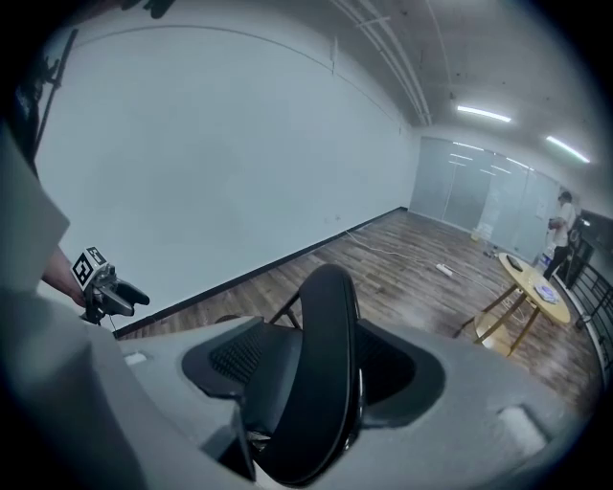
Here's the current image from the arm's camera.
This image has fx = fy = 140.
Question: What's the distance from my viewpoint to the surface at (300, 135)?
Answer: 1.10 m

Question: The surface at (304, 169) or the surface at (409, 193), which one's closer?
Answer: the surface at (304, 169)

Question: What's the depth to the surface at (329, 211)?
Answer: 1.76 m

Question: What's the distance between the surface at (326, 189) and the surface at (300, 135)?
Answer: 0.65 m

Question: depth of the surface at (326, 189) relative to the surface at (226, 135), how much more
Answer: 0.82 m

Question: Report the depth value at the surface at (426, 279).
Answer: 1.34 m

